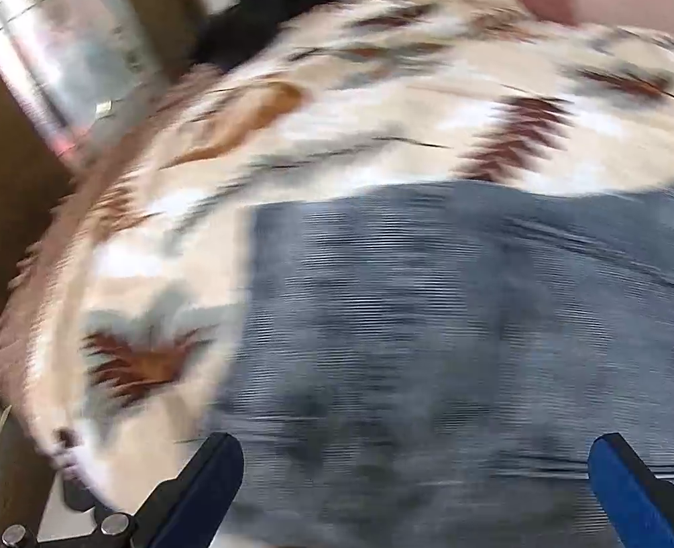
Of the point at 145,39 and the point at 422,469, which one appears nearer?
the point at 422,469

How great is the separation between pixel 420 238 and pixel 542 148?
172mm

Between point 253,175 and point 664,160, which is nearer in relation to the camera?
point 664,160

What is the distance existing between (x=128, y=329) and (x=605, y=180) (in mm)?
354

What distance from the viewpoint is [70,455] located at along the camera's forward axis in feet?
0.816

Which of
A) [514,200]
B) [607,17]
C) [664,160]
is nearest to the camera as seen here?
[514,200]

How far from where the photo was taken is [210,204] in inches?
13.22

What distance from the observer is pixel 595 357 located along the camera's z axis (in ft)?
0.432

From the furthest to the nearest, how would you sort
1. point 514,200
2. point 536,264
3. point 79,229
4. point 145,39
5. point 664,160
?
point 145,39
point 79,229
point 664,160
point 514,200
point 536,264

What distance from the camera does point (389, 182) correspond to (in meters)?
0.285

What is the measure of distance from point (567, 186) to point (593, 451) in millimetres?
209

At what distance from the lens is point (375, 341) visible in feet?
0.547

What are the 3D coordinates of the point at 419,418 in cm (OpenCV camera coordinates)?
(3.0, 5.4, 14.5)

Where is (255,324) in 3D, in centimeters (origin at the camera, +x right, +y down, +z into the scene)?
(-4.2, 2.5, 20.5)

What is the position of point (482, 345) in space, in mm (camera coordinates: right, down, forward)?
(53, 26, 141)

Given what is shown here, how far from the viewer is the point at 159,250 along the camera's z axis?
31.9cm

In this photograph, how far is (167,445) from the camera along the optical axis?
192 millimetres

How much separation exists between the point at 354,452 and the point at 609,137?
0.994ft

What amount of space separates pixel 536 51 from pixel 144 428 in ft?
1.718

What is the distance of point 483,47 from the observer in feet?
1.373

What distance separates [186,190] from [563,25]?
1.806ft

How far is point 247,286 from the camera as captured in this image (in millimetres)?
224

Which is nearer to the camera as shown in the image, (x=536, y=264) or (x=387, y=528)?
(x=387, y=528)
